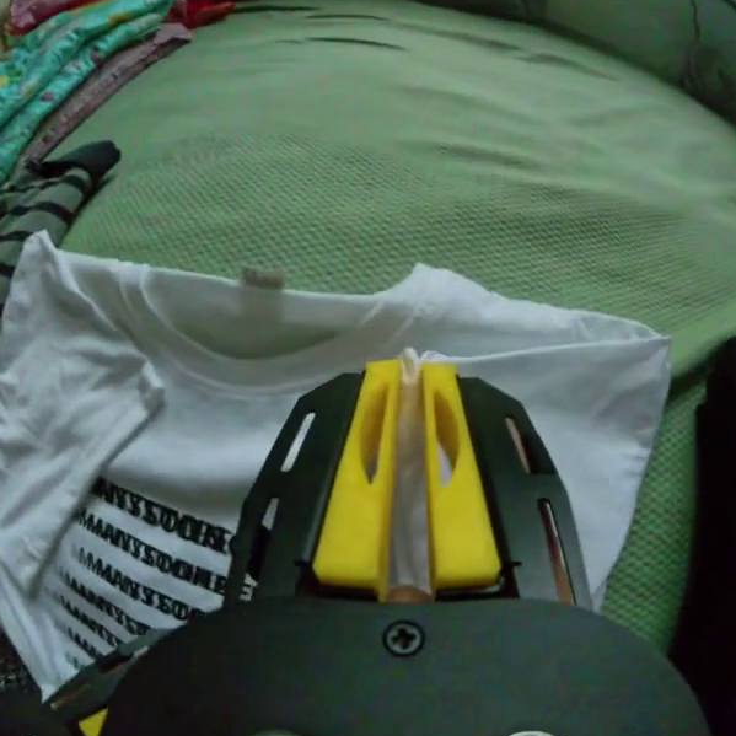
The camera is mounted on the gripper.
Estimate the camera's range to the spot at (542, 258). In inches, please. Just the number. 9.3
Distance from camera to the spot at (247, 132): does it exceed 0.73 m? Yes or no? No
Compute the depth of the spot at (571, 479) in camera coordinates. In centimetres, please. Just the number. 15.9
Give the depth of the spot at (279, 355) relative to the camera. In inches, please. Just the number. 7.9
